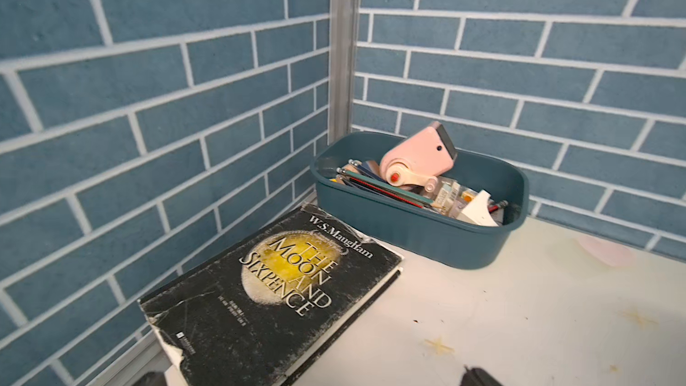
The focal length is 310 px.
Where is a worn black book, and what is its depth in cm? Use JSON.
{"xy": [254, 313], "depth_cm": 27.1}
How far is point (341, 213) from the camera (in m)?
0.386
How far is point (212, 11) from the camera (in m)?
0.285
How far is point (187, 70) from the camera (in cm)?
28.0
